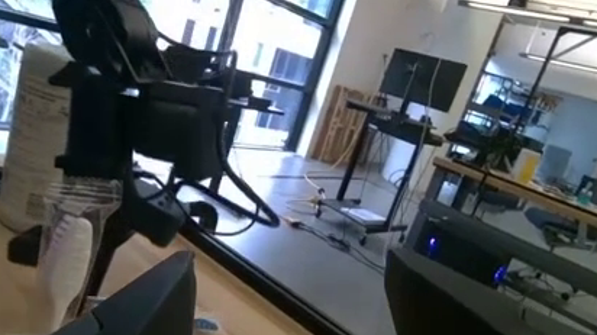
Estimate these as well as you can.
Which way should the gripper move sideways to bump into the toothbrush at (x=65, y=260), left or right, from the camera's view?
Left
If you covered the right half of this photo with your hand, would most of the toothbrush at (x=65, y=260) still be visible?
Yes
